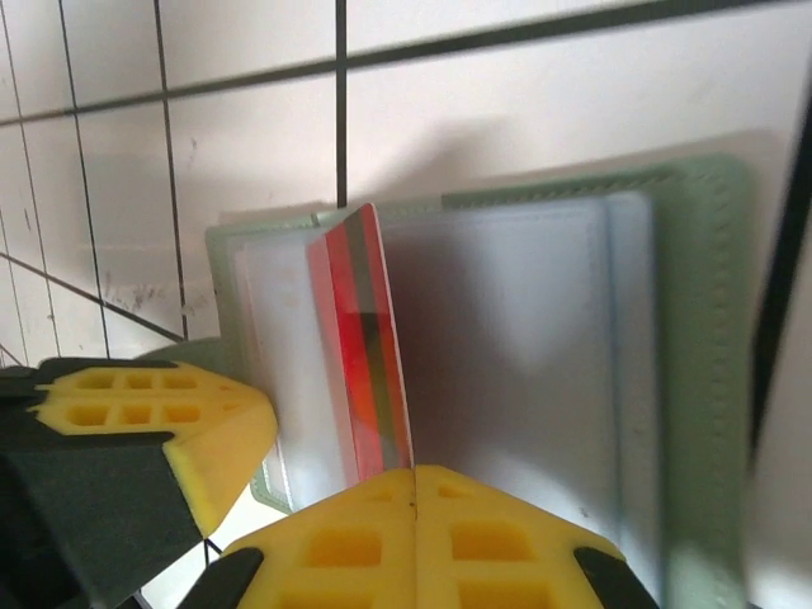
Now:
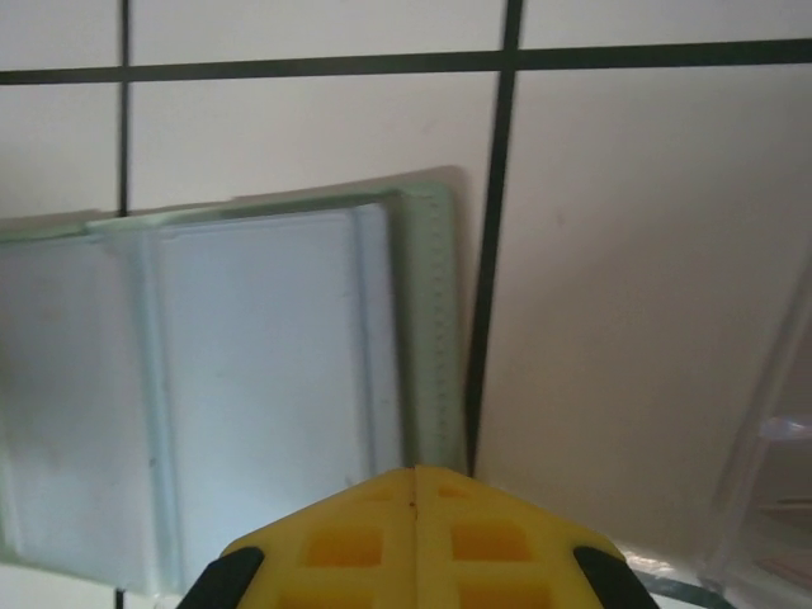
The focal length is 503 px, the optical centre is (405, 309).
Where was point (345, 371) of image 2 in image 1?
[587, 388]
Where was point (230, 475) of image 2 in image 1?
hidden
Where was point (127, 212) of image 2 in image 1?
[346, 203]
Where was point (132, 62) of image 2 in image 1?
[349, 47]
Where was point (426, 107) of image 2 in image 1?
[717, 51]
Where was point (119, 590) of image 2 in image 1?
hidden
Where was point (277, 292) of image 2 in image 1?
[505, 293]
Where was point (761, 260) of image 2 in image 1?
out of view
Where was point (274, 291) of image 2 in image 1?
[503, 291]
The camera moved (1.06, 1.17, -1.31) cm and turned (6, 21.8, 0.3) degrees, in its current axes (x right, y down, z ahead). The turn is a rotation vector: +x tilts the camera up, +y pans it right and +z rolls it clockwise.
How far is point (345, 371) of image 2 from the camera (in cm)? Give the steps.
Match in image 1: (587, 388)
Lens distortion: small
Corrected for the turn = (587, 388) rotated by (-6, -21.8, -0.3) degrees = (390, 437)
Disparity in y = 437 - 371 = 66 px
Pixels from centre = 437 - 309 = 128 px
Depth = (focal length × move down - pixels from centre × move ahead) / disparity = (503 × 1.17 - 128 × (-1.31)) / 66 = (588.51 - (-167.68)) / 66 = 756.19 / 66 = 11.5 cm
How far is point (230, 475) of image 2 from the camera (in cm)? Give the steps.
Match in image 1: hidden, so can't triangulate
Estimated depth ≈ 12.5 cm
